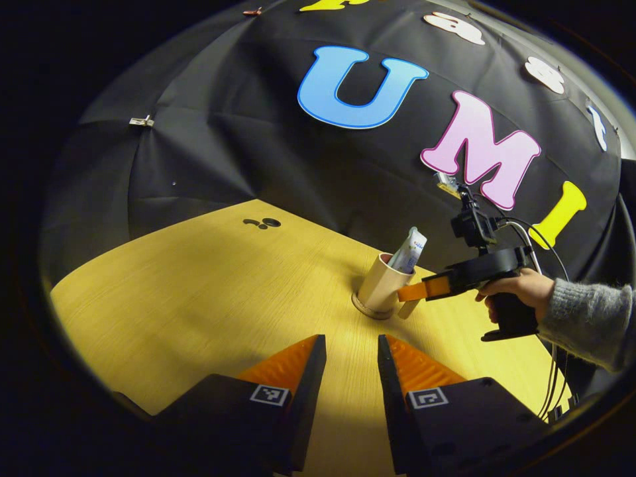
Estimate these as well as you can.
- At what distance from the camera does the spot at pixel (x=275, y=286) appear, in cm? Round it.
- Looks like 37 centimeters.
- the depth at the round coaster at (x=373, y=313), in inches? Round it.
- The camera is 14 inches from the round coaster at (x=373, y=313).
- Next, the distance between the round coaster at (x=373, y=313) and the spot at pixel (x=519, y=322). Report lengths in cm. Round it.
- Around 26 centimeters, point to point.
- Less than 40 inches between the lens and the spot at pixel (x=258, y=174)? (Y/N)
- Y.
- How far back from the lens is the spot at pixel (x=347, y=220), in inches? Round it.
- It's roughly 26 inches from the lens.
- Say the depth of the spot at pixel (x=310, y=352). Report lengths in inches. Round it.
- Looks like 5 inches.
